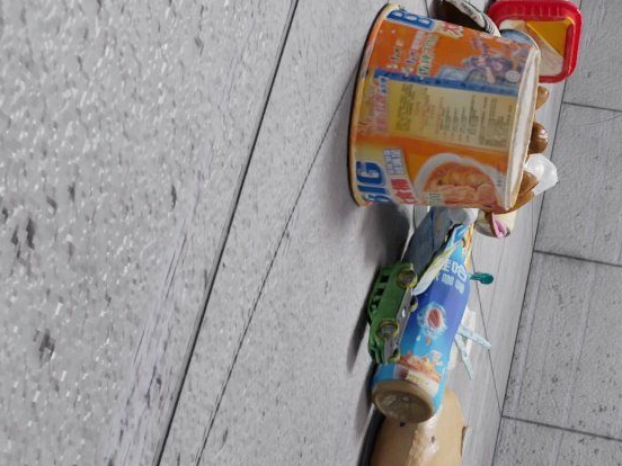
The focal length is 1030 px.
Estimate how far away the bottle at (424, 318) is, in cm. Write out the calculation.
Opposite edges: (460, 227), (400, 423)
Real size ≈ 19.5 cm
Size in pixels = √((460 − 400)² + (423 − 227)²) = 205 px
Depth = focal length × real size / size in pixels = 1030 × 19.5 / 205 = 98.0 cm
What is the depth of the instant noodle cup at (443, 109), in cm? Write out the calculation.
Opposite edges: (435, 18), (437, 207)
Real size ≈ 13.8 cm
Size in pixels = √((437 − 435)² + (207 − 18)²) = 189 px
Depth = focal length × real size / size in pixels = 1030 × 13.8 / 189 = 75.2 cm
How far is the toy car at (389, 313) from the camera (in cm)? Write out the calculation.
Opposite edges: (405, 262), (375, 363)
Real size ≈ 8.7 cm
Size in pixels = √((405 − 375)² + (363 − 262)²) = 105 px
Depth = focal length × real size / size in pixels = 1030 × 8.7 / 105 = 85.3 cm
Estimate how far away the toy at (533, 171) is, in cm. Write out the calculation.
Opposite edges: (547, 88), (480, 232)
Real size ≈ 20.3 cm
Size in pixels = √((547 − 480)² + (232 − 88)²) = 159 px
Depth = focal length × real size / size in pixels = 1030 × 20.3 / 159 = 131.5 cm
